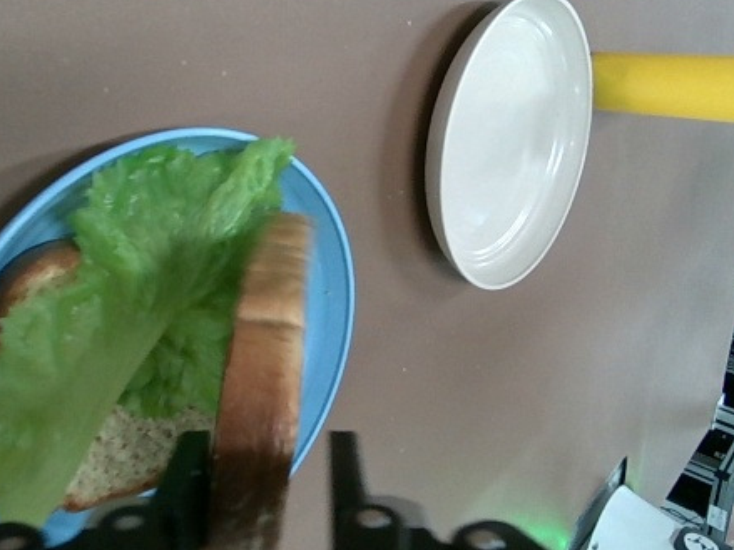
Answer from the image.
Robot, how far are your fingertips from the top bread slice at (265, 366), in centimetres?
The separation between the fingertips and the top bread slice at (265, 366) measures 2.8 centimetres.

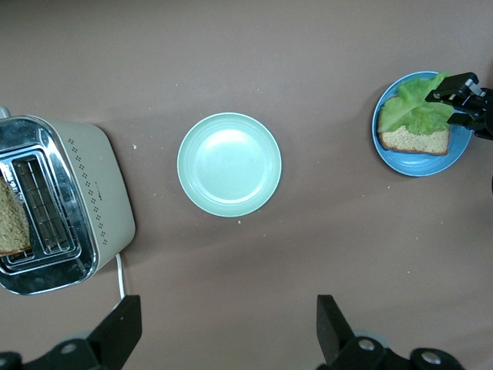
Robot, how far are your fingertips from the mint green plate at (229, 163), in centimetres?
The separation between the fingertips and the mint green plate at (229, 163) measures 43.4 centimetres.

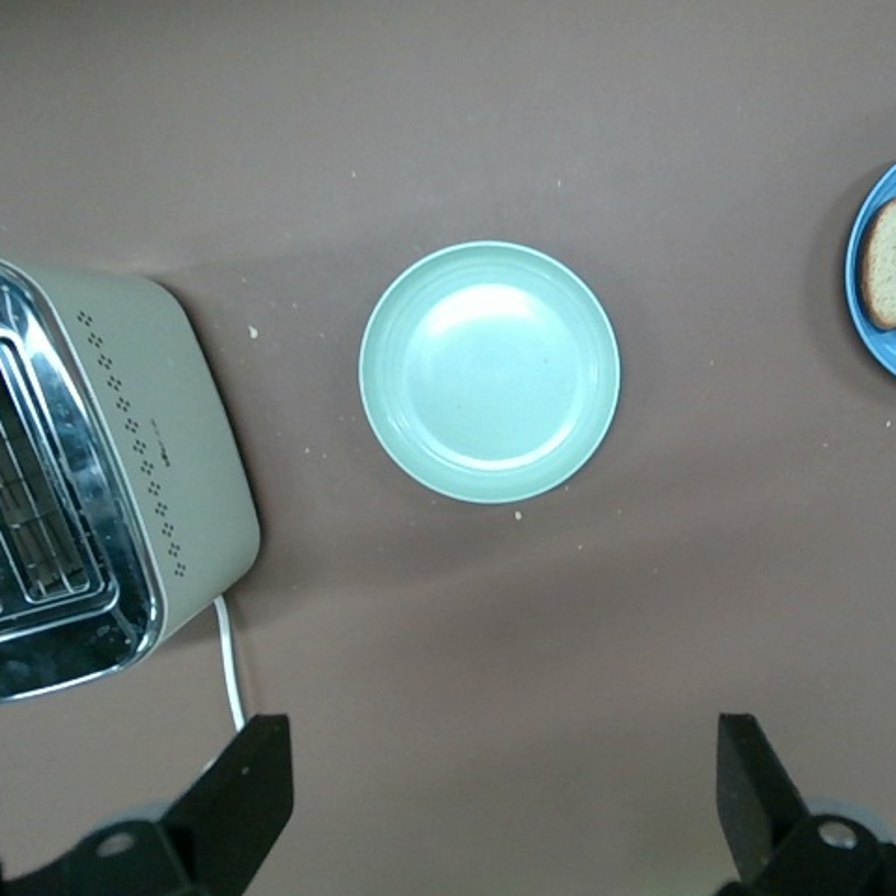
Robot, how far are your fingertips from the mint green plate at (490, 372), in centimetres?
The separation between the fingertips and the mint green plate at (490, 372) measures 42.4 centimetres.

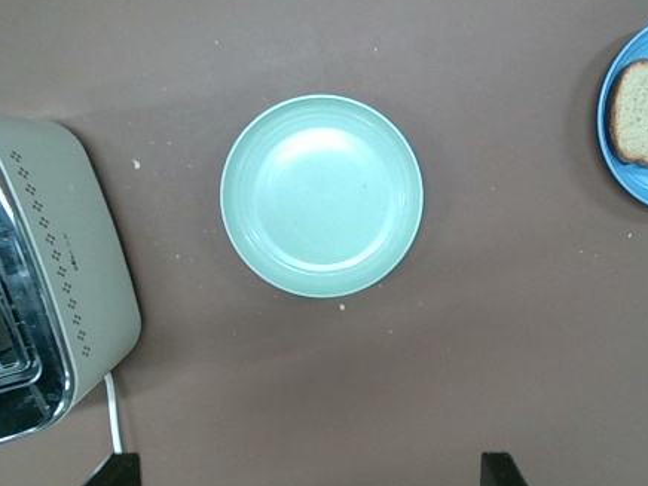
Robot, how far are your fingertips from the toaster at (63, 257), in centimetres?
The separation between the fingertips and the toaster at (63, 257) measures 36.4 centimetres.

